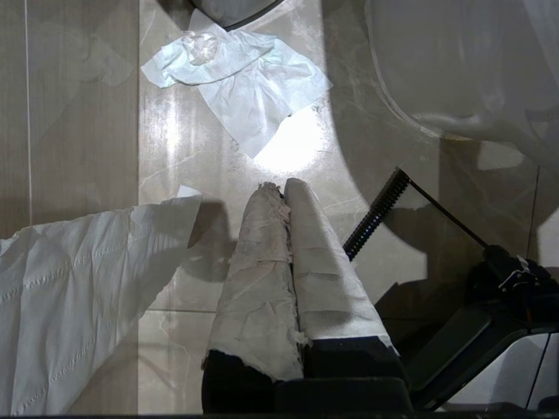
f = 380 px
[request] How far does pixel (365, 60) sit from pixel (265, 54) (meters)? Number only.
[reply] 0.148
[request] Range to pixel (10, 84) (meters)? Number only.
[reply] 0.261
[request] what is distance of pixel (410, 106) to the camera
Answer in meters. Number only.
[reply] 0.547
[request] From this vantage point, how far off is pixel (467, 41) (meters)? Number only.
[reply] 0.341
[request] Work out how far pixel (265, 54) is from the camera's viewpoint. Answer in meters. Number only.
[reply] 0.546
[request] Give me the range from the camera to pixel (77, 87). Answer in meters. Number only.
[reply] 0.362
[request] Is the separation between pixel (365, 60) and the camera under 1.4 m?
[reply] Yes.
